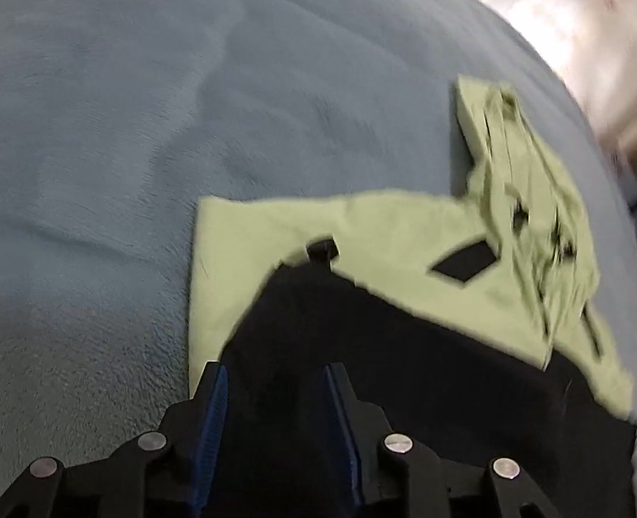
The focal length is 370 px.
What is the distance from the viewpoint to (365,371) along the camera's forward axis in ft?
0.501

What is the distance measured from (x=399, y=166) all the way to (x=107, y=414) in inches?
8.11

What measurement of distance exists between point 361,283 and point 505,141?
0.736 ft

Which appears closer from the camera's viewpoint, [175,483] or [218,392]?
[175,483]

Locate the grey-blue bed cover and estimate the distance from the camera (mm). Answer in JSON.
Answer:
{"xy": [34, 147], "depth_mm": 125}

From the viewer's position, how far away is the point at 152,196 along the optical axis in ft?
0.474

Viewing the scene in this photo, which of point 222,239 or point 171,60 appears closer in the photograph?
point 222,239

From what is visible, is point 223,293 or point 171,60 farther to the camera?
point 171,60

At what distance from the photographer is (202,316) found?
135mm

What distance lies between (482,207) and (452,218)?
0.039 meters

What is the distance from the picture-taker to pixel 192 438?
74 millimetres

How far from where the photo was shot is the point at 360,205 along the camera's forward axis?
0.191 m

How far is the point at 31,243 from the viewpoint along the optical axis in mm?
111

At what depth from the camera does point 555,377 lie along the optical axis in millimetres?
217

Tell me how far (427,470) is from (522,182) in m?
0.289

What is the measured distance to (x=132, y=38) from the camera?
0.177 meters

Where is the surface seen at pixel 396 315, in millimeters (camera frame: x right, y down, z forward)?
(38, 26, 171)

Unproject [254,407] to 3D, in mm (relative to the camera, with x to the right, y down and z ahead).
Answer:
(-23, 55, 127)
